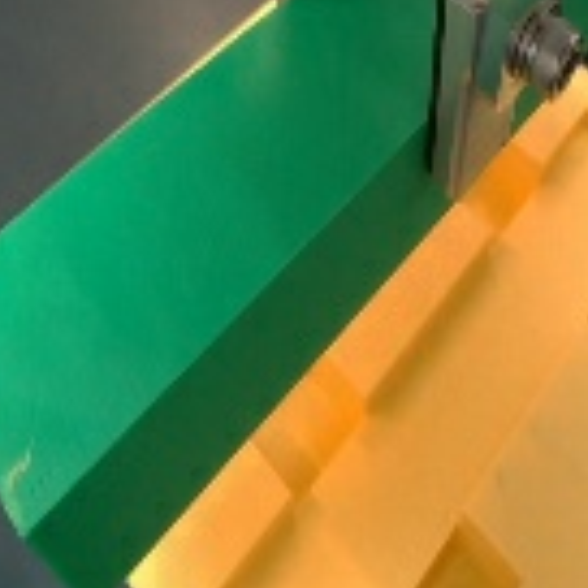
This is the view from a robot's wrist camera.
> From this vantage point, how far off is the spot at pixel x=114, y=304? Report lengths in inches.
4.3 in.
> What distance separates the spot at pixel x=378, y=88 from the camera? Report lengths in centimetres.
12.7 cm.
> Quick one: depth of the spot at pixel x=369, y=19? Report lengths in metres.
0.136 m.
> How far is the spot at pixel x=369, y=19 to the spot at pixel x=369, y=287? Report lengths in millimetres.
41 mm.
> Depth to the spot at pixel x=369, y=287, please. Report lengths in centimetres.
13.6 cm.
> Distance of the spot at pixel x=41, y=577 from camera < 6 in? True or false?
False.
